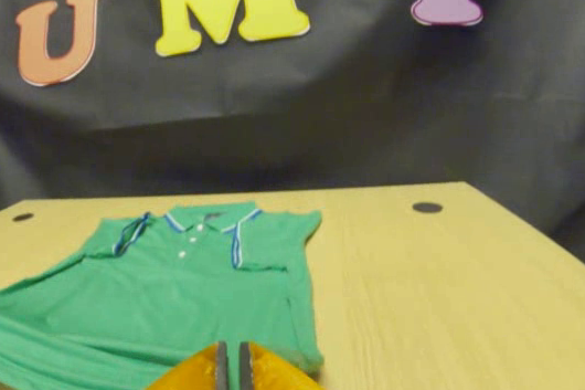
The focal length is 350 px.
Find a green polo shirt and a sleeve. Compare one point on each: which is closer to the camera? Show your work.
Green polo shirt: pixel (185, 280), depth ≈ 42.2 cm
Sleeve: pixel (274, 233), depth ≈ 52.9 cm
Depths: 42.2 < 52.9
Closer to the camera: green polo shirt
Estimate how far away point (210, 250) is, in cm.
49.4
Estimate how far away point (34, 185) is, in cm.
93.0
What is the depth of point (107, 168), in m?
0.861
